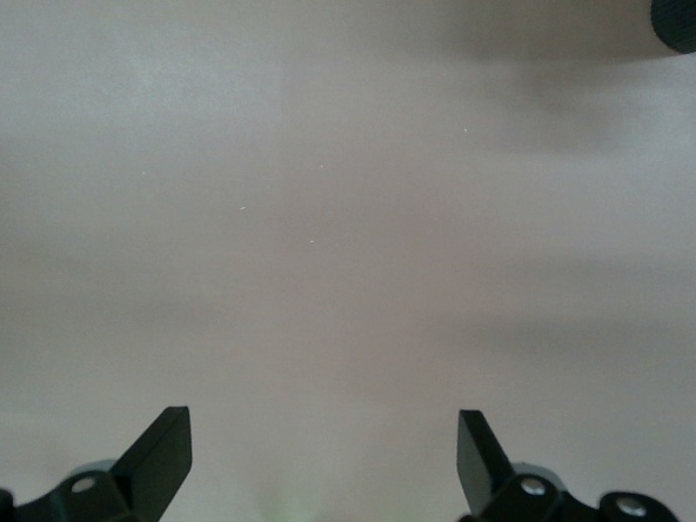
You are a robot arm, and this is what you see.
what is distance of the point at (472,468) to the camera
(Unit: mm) 130 millimetres from the camera.
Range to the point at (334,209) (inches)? It's about 22.2 inches away.
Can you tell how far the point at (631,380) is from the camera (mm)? Roughly 588 millimetres.
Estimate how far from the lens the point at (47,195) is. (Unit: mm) Around 587 millimetres.
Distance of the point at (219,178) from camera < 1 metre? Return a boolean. true
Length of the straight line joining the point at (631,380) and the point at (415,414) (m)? Roughly 0.289 metres in a straight line.
